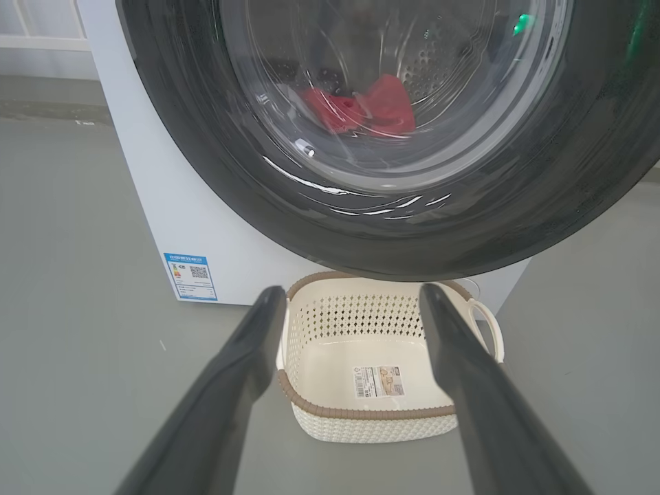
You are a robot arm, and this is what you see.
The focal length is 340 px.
Give me the depth of the spot at (133, 219). 83.5 centimeters
Report the depth value at the clothes located at (361, 111). 47.4 centimeters
Tell me the distance from the camera to the spot at (399, 268). 38.4 centimeters
What is the direct line distance between the clothes located at (361, 111) and the spot at (399, 268)? 23.5 centimeters
As seen in the photo, which lies farther from the camera: the spot at (201, 71) or the spot at (419, 469)? the spot at (419, 469)
How much farther than the spot at (443, 54) is the spot at (597, 323) from the camera? 25.0 centimeters
Say the depth of the spot at (546, 400). 52.9 centimeters
